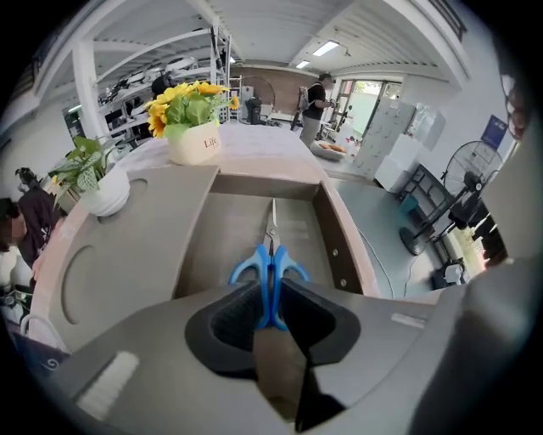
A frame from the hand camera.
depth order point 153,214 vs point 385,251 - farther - point 385,251
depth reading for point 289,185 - 17.6 cm
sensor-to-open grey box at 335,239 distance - 13.3 cm
